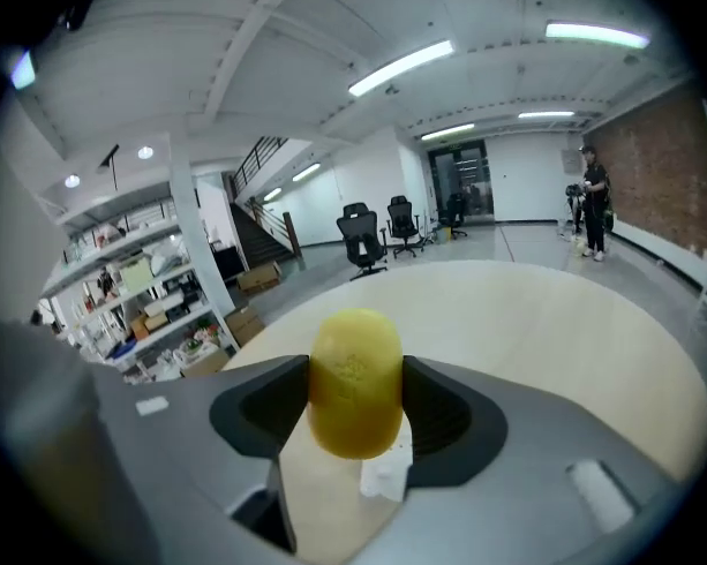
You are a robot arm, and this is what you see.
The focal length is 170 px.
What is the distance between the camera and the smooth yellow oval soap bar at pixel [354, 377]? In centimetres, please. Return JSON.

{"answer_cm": 8.3}

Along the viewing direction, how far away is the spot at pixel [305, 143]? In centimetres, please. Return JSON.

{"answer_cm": 319.1}

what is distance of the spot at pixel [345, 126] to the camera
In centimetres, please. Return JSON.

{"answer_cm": 282.8}

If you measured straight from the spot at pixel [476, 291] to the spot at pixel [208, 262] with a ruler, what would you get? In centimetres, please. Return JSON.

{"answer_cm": 239.6}

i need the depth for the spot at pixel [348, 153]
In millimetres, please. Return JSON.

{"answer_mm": 3922}

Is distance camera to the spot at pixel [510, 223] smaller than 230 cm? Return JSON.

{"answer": false}

